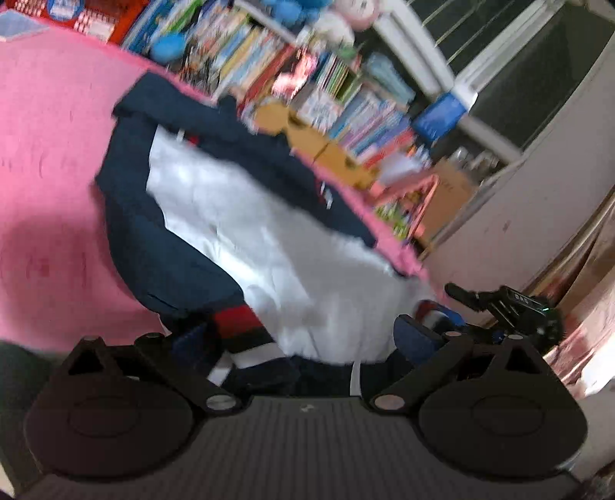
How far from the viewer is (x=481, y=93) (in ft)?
3.180

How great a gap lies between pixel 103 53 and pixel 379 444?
0.647 m

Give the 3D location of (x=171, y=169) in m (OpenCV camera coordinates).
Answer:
(-0.132, -0.077, 0.249)

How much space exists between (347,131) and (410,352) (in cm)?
79.8

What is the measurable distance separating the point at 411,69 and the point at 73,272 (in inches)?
44.15

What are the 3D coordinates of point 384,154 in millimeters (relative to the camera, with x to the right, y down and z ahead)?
(264, -322, 920)

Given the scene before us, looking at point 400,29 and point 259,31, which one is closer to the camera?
point 259,31

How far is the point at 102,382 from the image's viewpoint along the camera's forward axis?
0.185 feet

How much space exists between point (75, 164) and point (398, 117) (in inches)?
35.63

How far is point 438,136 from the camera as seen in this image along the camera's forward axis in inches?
34.25

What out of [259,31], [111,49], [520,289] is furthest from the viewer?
[520,289]

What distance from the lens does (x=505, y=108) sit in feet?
3.531

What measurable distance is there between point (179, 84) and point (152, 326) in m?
0.555

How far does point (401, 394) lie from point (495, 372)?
2.9 centimetres

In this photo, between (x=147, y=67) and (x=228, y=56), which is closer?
(x=147, y=67)

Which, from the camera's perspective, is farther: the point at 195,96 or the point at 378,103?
the point at 378,103

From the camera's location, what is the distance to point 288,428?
0.173 ft

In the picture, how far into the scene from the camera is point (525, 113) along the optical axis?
3.761ft

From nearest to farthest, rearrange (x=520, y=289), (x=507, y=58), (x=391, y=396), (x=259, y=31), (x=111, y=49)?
(x=391, y=396) < (x=111, y=49) < (x=259, y=31) < (x=520, y=289) < (x=507, y=58)

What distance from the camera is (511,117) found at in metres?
1.144

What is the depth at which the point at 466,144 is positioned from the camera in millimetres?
902

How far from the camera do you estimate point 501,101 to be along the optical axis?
1.035m

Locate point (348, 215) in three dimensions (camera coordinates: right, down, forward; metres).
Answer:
(0.079, -0.064, 0.538)
